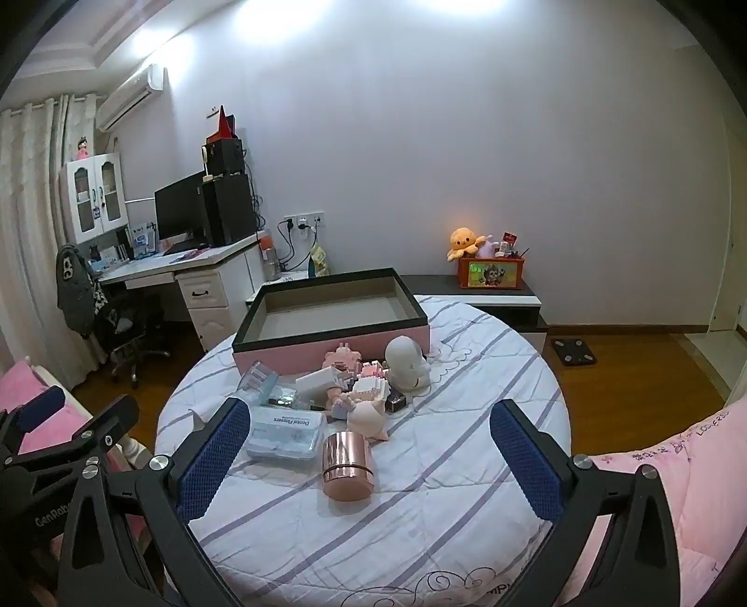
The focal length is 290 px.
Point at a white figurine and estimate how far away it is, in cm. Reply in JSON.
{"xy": [408, 367], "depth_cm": 32.9}
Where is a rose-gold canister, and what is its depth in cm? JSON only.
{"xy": [346, 458], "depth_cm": 22.6}
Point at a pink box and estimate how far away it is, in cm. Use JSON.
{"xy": [297, 321], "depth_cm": 53.8}
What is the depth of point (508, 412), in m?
0.09
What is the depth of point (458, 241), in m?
1.32
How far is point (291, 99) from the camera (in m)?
1.23
